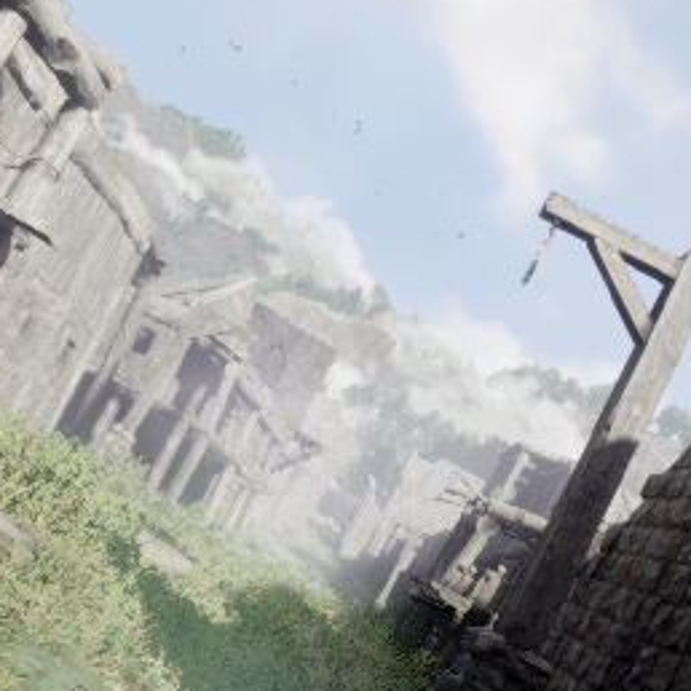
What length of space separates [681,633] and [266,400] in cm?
2392

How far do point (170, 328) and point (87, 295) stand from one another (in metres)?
8.55

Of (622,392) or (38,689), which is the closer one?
(38,689)

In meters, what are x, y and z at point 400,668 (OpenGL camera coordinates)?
(0.91, -5.86, -16.49)

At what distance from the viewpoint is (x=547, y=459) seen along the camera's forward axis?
137 feet

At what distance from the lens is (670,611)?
29.8 feet

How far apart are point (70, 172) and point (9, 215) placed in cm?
644

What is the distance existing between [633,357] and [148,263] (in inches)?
674

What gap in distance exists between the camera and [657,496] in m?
11.8

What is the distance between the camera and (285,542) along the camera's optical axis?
55.6 m

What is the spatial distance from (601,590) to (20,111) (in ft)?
37.7

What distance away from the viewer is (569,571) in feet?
22.6

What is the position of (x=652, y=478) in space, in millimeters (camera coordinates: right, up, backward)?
(4086, -1730, -12275)

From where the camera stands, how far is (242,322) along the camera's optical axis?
33.5 metres

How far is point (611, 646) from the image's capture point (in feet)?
34.9

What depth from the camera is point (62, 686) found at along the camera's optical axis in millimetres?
3953

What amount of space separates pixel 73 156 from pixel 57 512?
37.9 ft

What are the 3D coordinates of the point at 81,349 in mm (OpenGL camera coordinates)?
(-6380, -28, -20034)

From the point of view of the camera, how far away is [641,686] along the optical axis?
8.84 meters
